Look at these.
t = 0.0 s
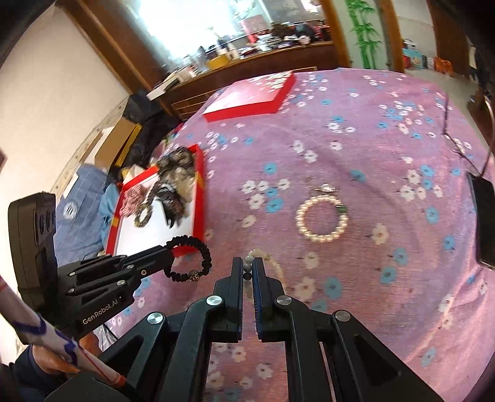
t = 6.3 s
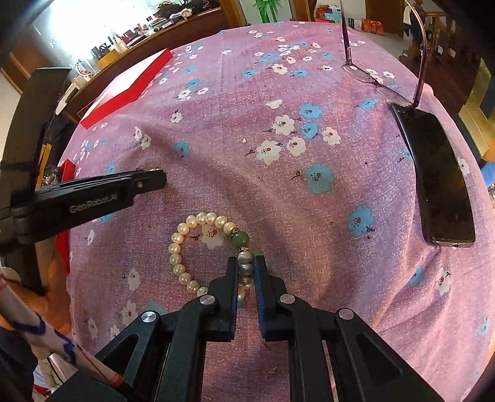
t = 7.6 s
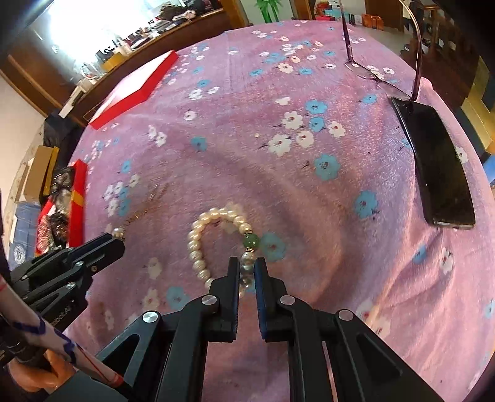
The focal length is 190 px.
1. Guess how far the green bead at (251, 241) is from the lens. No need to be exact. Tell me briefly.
I'd say 0.14 m.
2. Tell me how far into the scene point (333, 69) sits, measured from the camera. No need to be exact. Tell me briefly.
Depth: 0.20 m.
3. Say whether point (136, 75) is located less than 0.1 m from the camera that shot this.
no
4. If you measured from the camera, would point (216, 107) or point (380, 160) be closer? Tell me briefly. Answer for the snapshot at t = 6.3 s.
That would be point (380, 160).
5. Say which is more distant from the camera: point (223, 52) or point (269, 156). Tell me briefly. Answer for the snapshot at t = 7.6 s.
That's point (223, 52).
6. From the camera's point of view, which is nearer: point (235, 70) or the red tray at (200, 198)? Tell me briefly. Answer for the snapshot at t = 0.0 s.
That's the red tray at (200, 198).
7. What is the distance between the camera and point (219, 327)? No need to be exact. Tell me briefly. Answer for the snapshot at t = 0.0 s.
The camera is 0.07 m from point (219, 327).
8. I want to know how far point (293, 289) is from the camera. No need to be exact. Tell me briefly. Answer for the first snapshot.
Approximately 0.20 m.
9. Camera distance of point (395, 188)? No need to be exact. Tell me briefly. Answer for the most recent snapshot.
Close to 0.12 m.
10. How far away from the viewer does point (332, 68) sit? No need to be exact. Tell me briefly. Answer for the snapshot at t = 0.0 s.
Close to 0.55 m.
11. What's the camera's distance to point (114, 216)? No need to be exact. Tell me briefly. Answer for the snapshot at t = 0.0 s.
0.41 m, roughly.
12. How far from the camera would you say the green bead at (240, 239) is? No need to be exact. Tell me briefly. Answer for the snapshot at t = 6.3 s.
Around 0.13 m.
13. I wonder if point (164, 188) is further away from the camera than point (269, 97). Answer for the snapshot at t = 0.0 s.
no
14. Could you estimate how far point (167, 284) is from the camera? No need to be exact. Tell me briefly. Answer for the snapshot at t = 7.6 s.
About 0.15 m.
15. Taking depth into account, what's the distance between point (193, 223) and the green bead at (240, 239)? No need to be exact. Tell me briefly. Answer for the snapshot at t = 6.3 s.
Approximately 0.04 m.
